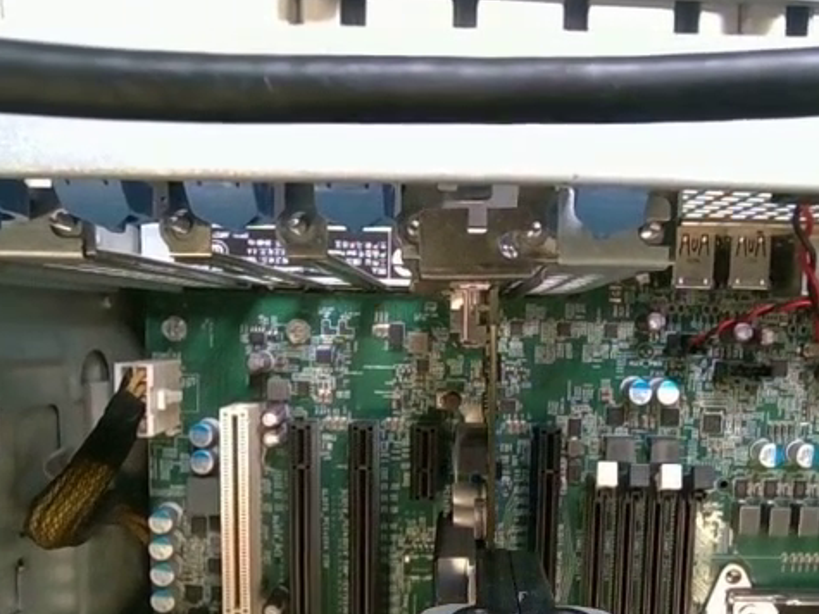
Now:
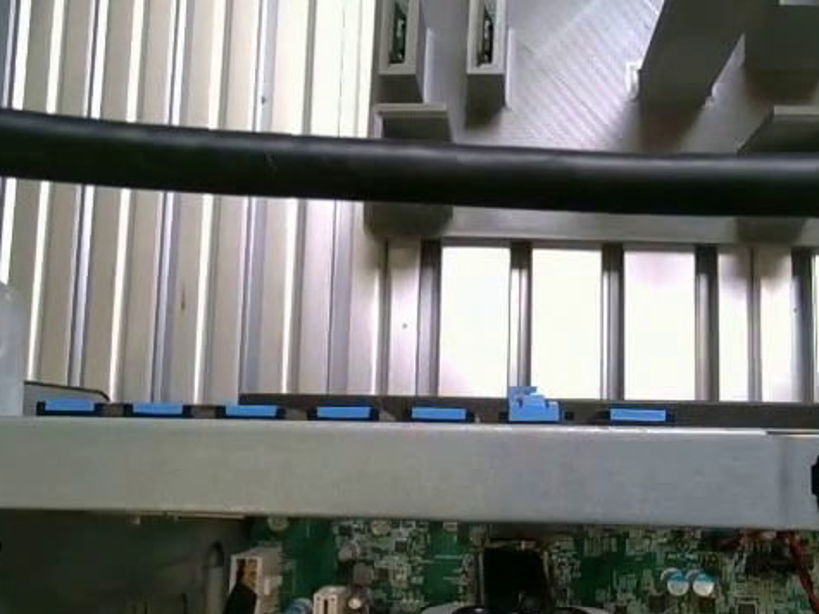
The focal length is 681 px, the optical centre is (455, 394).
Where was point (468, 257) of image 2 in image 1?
[400, 8]
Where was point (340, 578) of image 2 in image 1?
[252, 394]
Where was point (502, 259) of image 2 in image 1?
[442, 11]
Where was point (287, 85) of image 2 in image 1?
out of view
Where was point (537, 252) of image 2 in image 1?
[484, 3]
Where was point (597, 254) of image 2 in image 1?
[558, 8]
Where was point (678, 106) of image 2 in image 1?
out of view
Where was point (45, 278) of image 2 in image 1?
out of view
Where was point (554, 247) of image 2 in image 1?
out of view
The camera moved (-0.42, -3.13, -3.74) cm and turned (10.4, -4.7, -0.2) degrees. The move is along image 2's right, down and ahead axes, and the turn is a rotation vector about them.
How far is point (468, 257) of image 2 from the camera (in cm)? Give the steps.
In image 1: (400, 8)
Lens distortion: small
Corrected for the turn = (400, 8) rotated by (-10.4, 4.7, 0.2) degrees = (459, 158)
Disparity in y = 158 − 257 = -99 px
Pixels from centre = 158 − 394 = -236 px
Depth = (focal length × move down − pixels from centre × move ahead) / disparity = (681 × (-3.13) − (-236) × (-3.74)) / (-99) = (-2131.53 − 882.64) / (-99) = -3014.17 / (-99) = 30.4 cm
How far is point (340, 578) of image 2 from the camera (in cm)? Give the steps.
In image 1: (252, 394)
Lens distortion: small
Corrected for the turn = (252, 394) rotated by (-10.4, 4.7, 0.2) degrees = (309, 517)
Disparity in y = 517 − 578 = -61 px
Pixels from centre = 517 − 394 = 123 px
Depth = (focal length × move down − pixels from centre × move ahead) / disparity = (681 × (-3.13) − 123 × (-3.74)) / (-61) = (-2131.53 − (-460.02)) / (-61) = -1671.51 / (-61) = 27.4 cm
